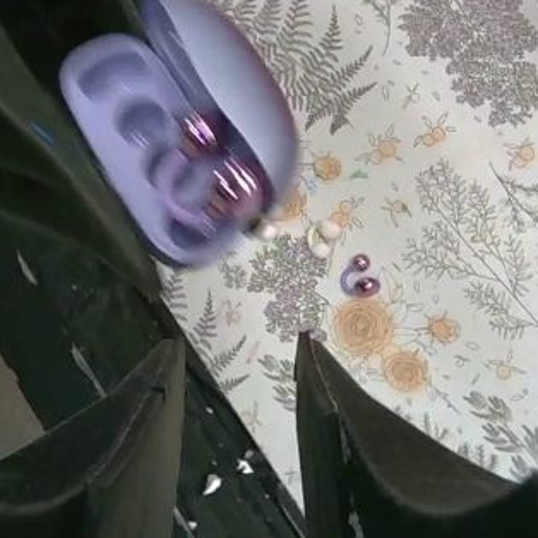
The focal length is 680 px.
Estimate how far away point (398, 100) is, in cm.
48.3
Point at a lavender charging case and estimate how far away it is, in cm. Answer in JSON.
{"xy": [129, 88], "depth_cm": 17.4}
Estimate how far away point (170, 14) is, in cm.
15.6
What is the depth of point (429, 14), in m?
0.485
